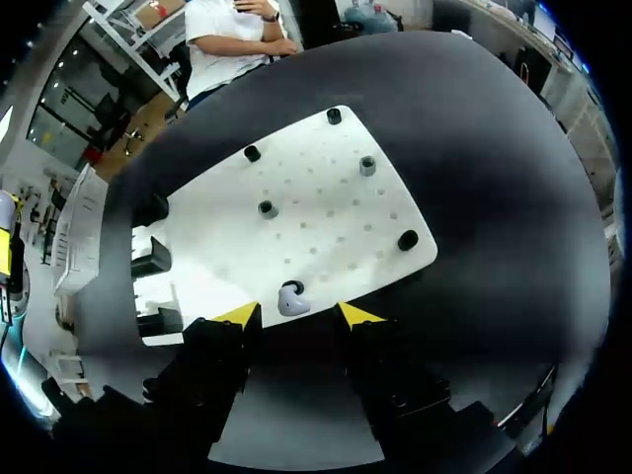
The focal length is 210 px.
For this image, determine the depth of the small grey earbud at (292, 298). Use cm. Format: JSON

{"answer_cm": 10.6}

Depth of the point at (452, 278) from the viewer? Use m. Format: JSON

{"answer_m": 0.116}

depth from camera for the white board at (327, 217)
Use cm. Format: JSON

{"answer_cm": 14.7}

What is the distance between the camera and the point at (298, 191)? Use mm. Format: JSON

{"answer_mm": 159}

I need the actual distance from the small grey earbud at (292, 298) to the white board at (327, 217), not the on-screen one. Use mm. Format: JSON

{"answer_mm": 64}

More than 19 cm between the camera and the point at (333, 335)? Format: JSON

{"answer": false}

